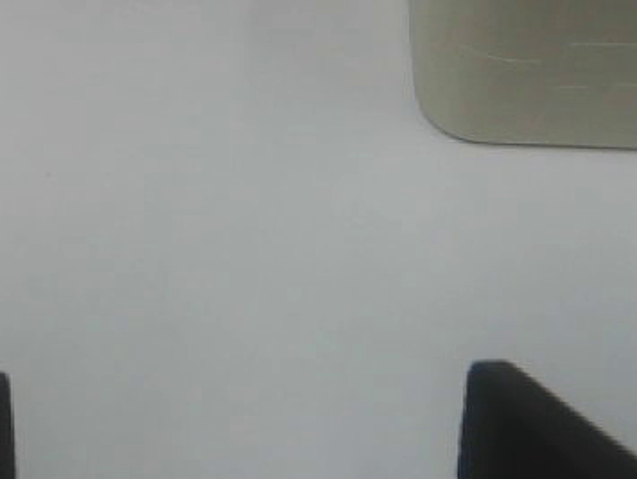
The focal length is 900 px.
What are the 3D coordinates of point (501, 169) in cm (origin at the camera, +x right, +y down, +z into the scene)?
(8.9, -3.4, 44.9)

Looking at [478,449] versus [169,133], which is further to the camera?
[169,133]

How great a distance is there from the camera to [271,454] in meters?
0.36

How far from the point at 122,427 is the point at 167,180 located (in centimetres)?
12.5

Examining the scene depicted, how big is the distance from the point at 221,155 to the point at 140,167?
4.1cm

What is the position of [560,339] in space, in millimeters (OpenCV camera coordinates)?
(103, 43, 402)

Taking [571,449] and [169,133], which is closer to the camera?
[571,449]

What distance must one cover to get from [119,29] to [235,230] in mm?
147

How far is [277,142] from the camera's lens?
1.472 ft

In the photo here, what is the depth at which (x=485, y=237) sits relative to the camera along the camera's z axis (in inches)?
16.81

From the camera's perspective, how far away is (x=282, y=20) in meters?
0.49

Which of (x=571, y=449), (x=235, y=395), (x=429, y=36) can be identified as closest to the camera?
(x=571, y=449)

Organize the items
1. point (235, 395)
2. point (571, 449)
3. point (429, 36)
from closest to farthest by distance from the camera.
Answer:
point (571, 449) → point (235, 395) → point (429, 36)

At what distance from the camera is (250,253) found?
0.41 m

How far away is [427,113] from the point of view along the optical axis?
458 millimetres

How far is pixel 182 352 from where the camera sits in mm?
385

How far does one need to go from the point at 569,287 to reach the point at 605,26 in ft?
0.38

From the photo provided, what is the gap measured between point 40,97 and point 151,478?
21.0 centimetres

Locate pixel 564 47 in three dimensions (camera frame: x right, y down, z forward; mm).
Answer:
(102, -81, 387)

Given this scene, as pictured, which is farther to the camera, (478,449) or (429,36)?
(429,36)

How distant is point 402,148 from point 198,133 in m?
0.10

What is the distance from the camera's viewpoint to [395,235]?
1.391 feet

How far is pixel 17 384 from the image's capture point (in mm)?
371
